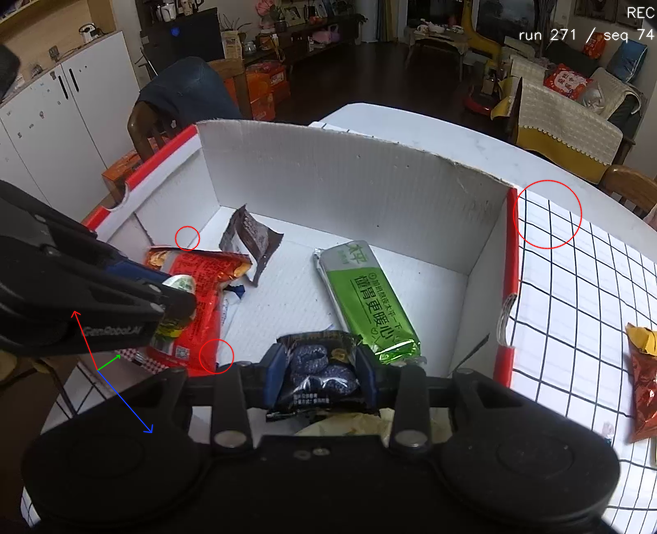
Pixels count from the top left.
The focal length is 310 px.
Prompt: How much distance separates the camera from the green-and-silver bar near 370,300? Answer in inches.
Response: Roughly 9.0in.

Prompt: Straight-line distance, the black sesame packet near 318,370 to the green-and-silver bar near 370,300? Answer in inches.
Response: Roughly 4.5in.

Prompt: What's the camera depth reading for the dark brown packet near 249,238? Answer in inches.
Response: Roughly 9.8in.

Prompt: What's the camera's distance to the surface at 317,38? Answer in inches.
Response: Roughly 101.9in.

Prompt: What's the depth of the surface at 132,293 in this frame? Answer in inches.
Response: Roughly 4.3in.

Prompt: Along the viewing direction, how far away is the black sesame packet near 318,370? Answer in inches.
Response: Roughly 4.9in.

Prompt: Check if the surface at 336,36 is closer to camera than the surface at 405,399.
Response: No.

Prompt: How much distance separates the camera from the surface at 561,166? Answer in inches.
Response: Roughly 52.4in.

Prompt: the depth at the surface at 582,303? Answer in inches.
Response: Roughly 9.3in.

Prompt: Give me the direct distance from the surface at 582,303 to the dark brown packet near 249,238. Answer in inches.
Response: Roughly 13.5in.

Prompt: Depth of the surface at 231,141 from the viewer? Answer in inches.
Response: Roughly 9.8in.

